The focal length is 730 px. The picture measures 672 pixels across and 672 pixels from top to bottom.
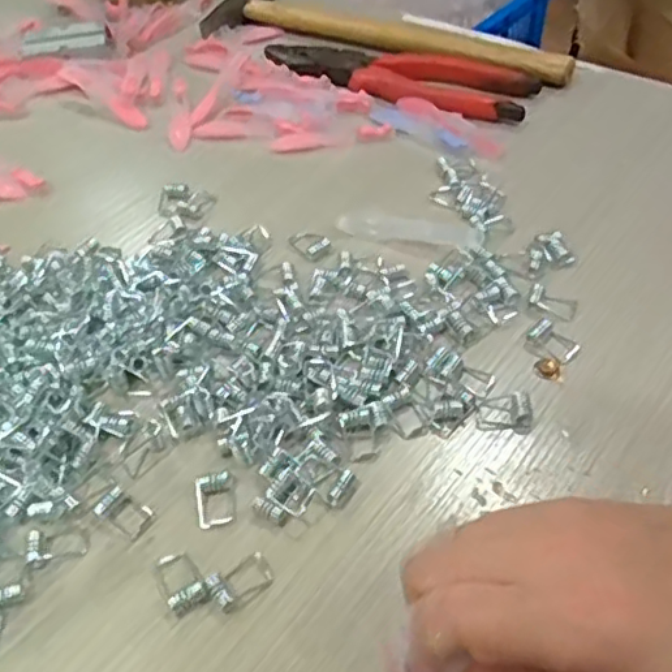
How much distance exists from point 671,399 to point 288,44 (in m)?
0.379

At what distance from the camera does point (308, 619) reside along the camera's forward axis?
0.850ft

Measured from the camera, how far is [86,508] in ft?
0.970

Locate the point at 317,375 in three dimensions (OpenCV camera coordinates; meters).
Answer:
(-0.008, 0.018, 0.329)

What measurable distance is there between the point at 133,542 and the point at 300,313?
132mm

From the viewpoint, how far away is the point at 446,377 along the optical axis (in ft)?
1.058

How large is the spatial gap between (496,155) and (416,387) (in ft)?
0.607

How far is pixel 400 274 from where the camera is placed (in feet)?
1.220

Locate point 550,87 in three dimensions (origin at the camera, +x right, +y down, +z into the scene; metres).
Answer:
(0.140, -0.162, 0.485)

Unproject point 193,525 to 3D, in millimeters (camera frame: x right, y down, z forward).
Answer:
(-57, 75, 290)

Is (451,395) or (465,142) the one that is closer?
(451,395)

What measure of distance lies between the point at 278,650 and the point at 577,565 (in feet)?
0.366

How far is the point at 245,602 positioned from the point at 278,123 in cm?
31.5

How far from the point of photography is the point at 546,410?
0.310 m

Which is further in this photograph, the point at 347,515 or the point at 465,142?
the point at 465,142

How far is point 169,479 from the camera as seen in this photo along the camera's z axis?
30.6 cm

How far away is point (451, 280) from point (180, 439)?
15.2 centimetres

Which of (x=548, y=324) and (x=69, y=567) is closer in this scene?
(x=69, y=567)

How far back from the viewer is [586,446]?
0.299 meters

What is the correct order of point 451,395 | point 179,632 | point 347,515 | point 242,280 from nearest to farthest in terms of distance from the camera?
1. point 179,632
2. point 347,515
3. point 451,395
4. point 242,280

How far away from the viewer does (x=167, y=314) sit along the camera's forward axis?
0.361 metres

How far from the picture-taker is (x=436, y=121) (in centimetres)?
45.5

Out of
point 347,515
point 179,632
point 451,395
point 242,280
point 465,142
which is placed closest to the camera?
point 179,632
